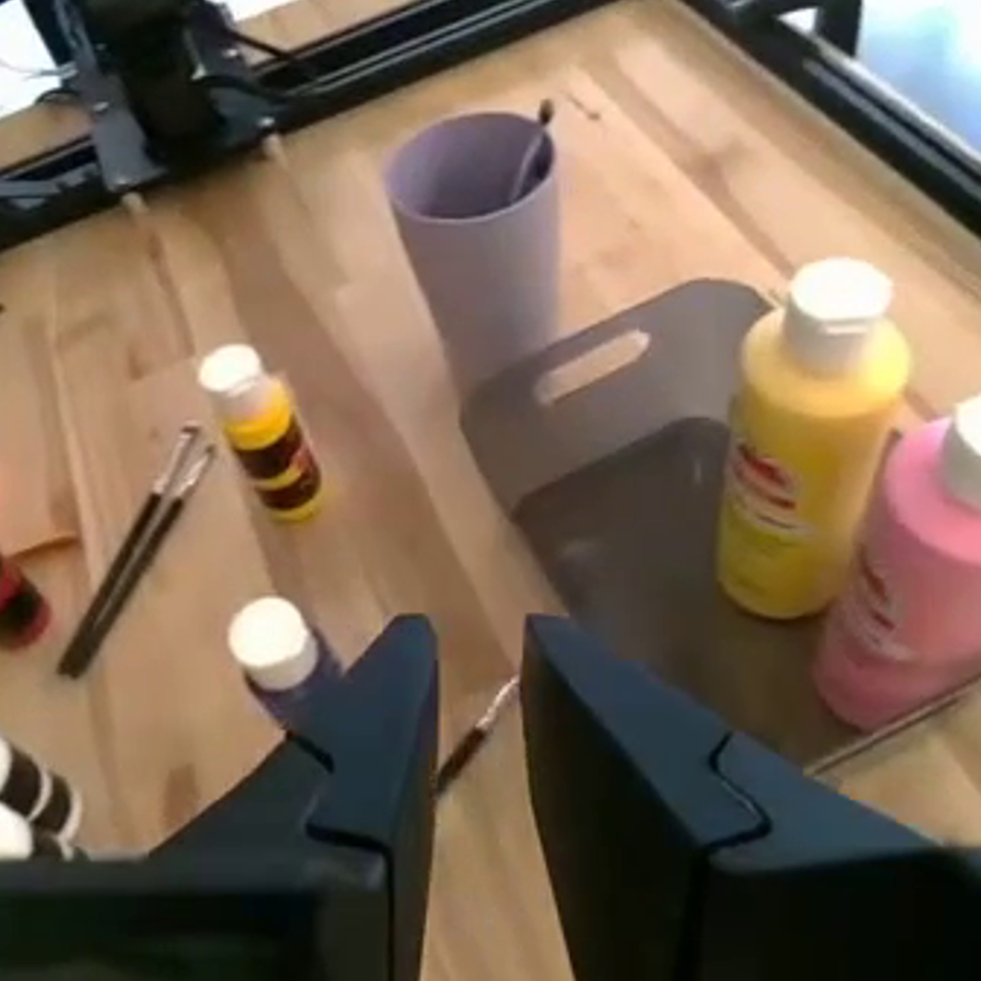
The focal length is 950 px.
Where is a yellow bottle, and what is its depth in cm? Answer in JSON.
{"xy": [827, 348], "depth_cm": 27.3}
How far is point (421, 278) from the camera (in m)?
0.428
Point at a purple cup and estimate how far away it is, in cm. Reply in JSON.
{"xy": [477, 226], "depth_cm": 38.0}
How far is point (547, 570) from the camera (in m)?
0.427
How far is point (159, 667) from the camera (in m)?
0.440
